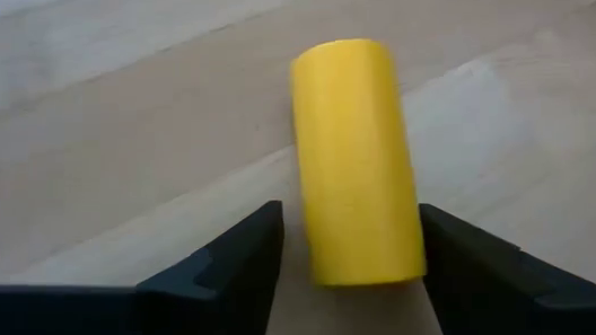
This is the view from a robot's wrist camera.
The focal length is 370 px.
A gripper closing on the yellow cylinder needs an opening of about 26 mm.
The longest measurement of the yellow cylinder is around 57 mm.
